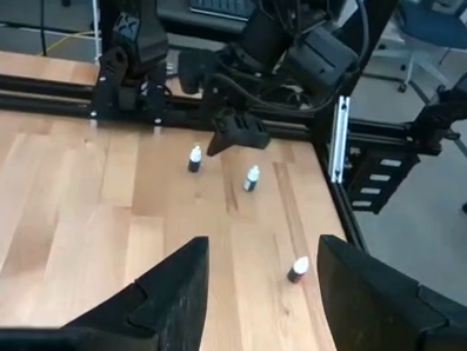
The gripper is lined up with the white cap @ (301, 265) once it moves 0.08 meters right and 0.21 meters down.
